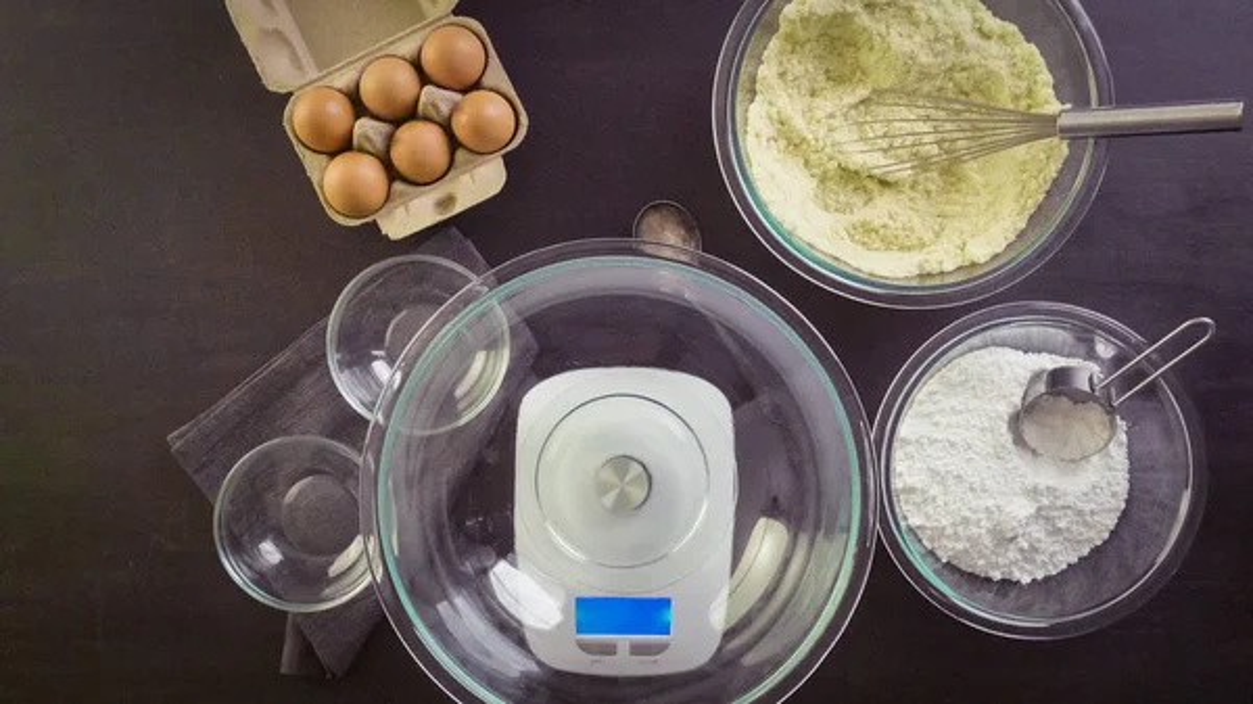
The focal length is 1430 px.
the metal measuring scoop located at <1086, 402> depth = 92.2 cm.
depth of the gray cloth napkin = 97.3 cm.
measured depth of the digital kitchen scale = 87.9 cm.
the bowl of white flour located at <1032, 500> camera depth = 92.0 cm.
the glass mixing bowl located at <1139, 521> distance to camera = 95.1 cm.
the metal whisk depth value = 91.2 cm.
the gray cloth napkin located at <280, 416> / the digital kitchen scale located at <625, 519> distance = 26.0 cm.
